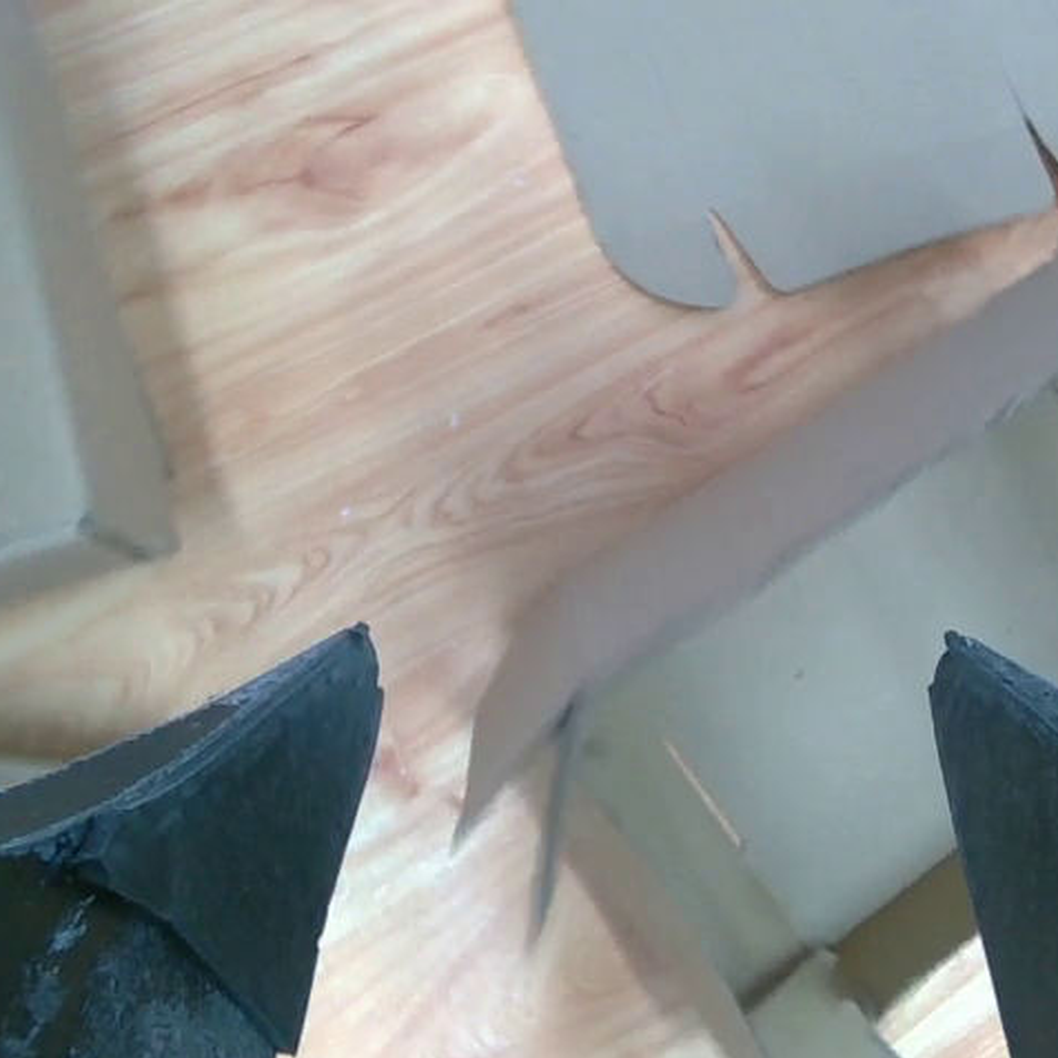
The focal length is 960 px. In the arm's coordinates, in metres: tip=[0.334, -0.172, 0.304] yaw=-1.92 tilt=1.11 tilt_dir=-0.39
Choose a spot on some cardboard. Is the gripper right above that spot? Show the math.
Cardboard: pixel (826, 123)
Where the gripper would land: (596, 718)
Error right in the picture ≈ 0.109 m
Error up in the picture ≈ 0.306 m
Picture right, in the arm's axes = (cos(yaw), sin(yaw)) = (cos(-1.92), sin(-1.92)) = (-0.342, -0.940)
Picture up, in the arm's axes = (-sin(yaw), cos(yaw)) = (0.940, -0.342)
Move = error right × picture right + error up × picture up = 0.109 × (-0.342, -0.940) + 0.306 × (0.940, -0.342) = (0.250, -0.207) m
New position = tip + move = (0.334, -0.172) + (0.250, -0.207) = (0.584, -0.379) m
Distance to move = √(0.250² + (-0.207)²) = 0.325 m
Lined up (within 0.02 m)? 0.325 ≥ 0.02, so no
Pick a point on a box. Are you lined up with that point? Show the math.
Box: pixel (977, 504)
Where the gripper would land: (596, 718)
Error right in the picture ≈ 0.183 m
Error up in the picture ≈ 0.107 m
Picture right, in the arm's axes = (cos(yaw), sin(yaw)) = (cos(-1.92), sin(-1.92)) = (-0.342, -0.940)
Picture up, in the arm's axes = (-sin(yaw), cos(yaw)) = (0.940, -0.342)
Move = error right × picture right + error up × picture up = 0.183 × (-0.342, -0.940) + 0.107 × (0.940, -0.342) = (0.038, -0.209) m
New position = tip + move = (0.334, -0.172) + (0.038, -0.209) = (0.372, -0.381) m
Distance to move = √(0.038² + (-0.209)²) = 0.212 m
Lined up (within 0.02 m)? 0.212 ≥ 0.02, so no
